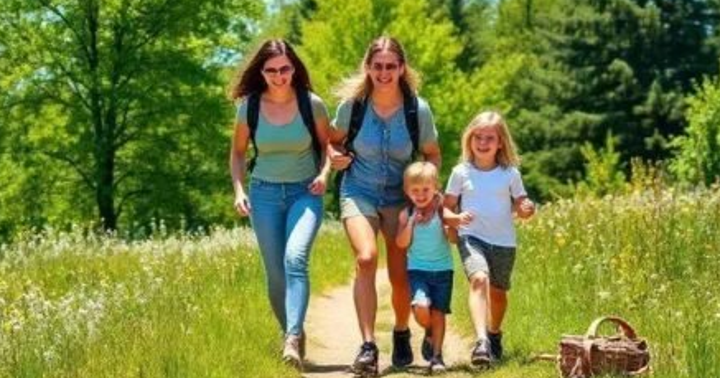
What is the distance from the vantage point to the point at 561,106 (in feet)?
136

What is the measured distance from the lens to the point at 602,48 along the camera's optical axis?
131 ft

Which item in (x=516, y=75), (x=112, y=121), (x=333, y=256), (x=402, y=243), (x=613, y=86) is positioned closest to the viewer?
(x=402, y=243)

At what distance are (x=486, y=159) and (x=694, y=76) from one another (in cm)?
3466

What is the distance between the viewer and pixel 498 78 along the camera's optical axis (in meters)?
39.1

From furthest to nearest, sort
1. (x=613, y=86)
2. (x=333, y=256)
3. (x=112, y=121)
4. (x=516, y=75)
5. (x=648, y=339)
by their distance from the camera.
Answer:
(x=516, y=75) → (x=613, y=86) → (x=112, y=121) → (x=333, y=256) → (x=648, y=339)

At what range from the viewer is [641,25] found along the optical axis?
1539 inches

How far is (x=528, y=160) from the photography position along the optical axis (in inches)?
1694

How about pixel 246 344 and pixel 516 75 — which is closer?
pixel 246 344

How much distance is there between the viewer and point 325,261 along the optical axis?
17343 millimetres

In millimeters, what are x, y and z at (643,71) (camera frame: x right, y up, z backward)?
(10809, 4515, -39770)

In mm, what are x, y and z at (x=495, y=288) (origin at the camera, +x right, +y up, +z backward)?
(996, -732, -7688)

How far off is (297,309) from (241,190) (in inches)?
38.9

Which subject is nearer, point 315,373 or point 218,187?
point 315,373

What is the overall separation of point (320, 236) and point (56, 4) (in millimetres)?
9521

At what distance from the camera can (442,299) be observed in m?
7.71

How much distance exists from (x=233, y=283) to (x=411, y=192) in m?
3.83

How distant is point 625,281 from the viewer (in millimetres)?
8200

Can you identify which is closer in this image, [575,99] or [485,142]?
[485,142]

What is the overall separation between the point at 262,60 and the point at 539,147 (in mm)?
37138

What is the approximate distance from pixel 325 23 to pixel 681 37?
14.6m

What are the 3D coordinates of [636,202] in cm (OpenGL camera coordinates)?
(304, -14, -1152)

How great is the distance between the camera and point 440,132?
115ft
